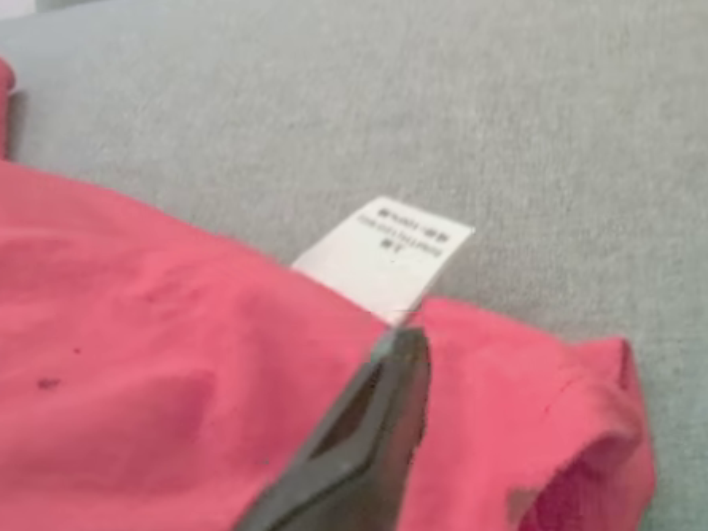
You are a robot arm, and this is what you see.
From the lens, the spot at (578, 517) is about 12.4 centimetres away.
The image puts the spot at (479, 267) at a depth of 19.3 centimetres.
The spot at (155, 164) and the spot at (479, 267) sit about 12.8 centimetres from each other.
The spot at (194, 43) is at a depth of 34.5 centimetres.
